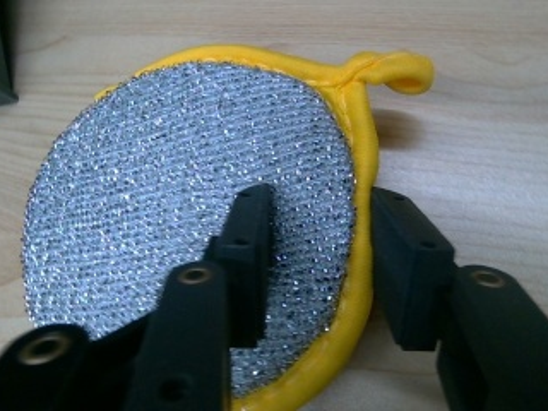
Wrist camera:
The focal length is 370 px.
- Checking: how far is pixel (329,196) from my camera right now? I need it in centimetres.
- 8.8 cm.
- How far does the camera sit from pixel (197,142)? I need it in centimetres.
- 9.7 cm.
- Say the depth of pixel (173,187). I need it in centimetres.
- 9.6 cm.
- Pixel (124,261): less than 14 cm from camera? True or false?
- True.
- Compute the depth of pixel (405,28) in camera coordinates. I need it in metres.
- 0.134 m.
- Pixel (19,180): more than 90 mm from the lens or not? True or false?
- True.
